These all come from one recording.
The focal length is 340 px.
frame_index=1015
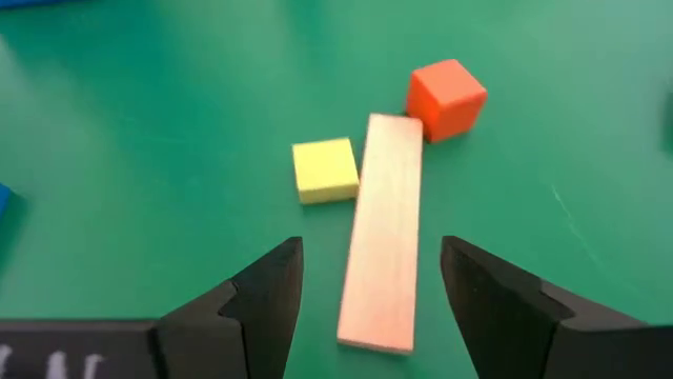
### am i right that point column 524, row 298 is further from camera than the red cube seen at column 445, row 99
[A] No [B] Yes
[A] No

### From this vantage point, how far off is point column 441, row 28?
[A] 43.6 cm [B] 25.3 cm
[B] 25.3 cm

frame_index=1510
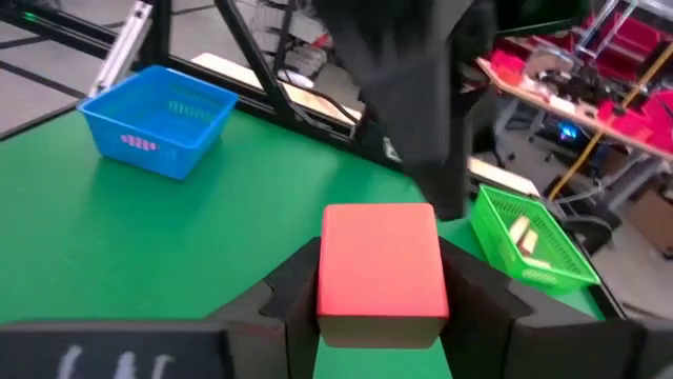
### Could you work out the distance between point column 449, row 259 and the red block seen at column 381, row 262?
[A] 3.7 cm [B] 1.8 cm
[B] 1.8 cm

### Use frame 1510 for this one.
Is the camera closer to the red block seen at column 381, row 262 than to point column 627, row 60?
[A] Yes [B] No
[A] Yes

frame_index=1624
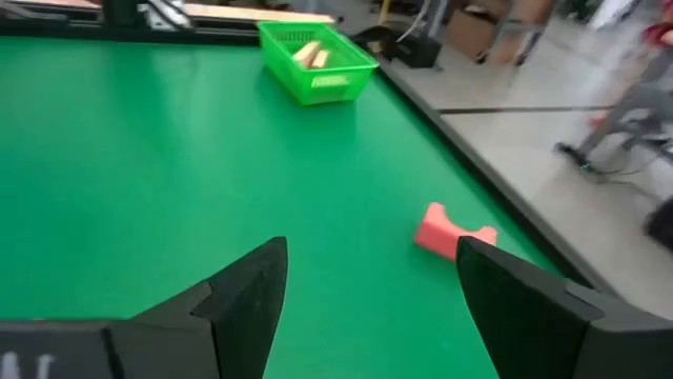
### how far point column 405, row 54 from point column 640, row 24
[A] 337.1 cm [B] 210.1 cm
[A] 337.1 cm

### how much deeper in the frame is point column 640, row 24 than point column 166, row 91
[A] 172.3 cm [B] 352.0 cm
[B] 352.0 cm

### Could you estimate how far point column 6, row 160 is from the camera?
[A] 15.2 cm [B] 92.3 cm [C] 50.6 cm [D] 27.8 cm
[D] 27.8 cm

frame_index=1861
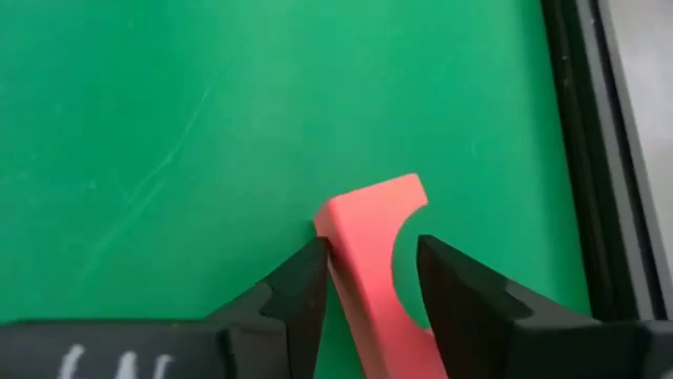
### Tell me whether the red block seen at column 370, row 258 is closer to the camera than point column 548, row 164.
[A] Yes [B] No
[A] Yes

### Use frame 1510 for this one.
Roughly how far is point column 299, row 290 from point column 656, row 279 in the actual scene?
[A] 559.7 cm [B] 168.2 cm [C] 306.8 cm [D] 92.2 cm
[C] 306.8 cm

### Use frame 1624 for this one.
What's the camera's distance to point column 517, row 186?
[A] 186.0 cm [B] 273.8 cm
[A] 186.0 cm

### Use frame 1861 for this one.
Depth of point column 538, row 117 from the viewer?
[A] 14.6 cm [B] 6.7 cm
[A] 14.6 cm

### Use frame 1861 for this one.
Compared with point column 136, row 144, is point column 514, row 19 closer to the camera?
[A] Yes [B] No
[B] No

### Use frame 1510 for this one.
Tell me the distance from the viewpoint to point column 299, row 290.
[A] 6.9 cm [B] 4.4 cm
[A] 6.9 cm

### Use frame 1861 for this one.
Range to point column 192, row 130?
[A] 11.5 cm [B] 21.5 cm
[A] 11.5 cm

